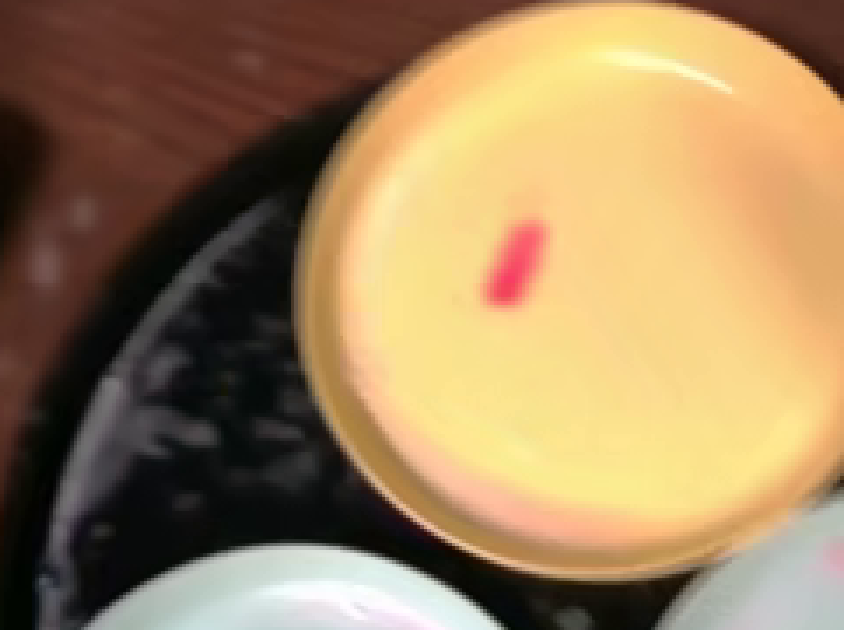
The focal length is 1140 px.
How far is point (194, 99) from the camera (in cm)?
45.3
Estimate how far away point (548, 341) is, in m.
0.368
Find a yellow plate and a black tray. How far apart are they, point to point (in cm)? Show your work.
Yellow plate: at (607, 281), depth ≈ 36.7 cm
Black tray: at (180, 460), depth ≈ 39.7 cm
Offset across the image ≈ 15.4 cm
Depth offset = 39.7 − 36.7 = 3.0 cm
Straight-line distance = √(offset across the image² + depth offset²) = √(15.4² + 3.0²) = 15.7 cm
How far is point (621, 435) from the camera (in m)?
0.354
